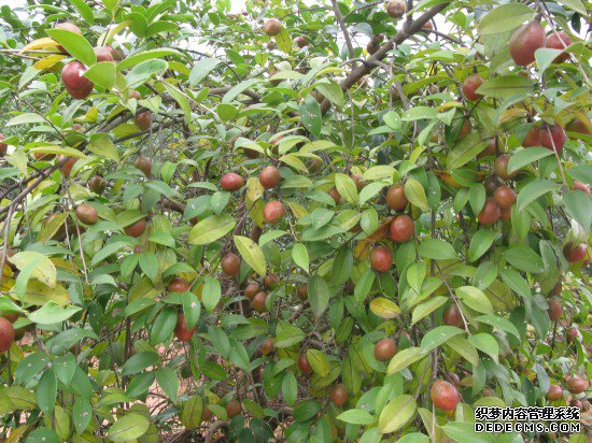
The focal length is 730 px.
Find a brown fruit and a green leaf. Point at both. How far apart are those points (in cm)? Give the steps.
Brown fruit: pixel (526, 43), depth: about 68.7 cm
Green leaf: pixel (74, 45), depth: about 69.3 cm
Offset across the image: about 42.8 cm
Depth offset = 69.3 - 68.7 = 0.6 cm
Straight-line distance = sqrt(offset across the image^2 + depth offset^2) = sqrt(42.8^2 + 0.6^2) = 42.8 cm
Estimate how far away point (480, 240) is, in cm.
79.8
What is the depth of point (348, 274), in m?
0.882
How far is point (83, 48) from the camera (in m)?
0.699
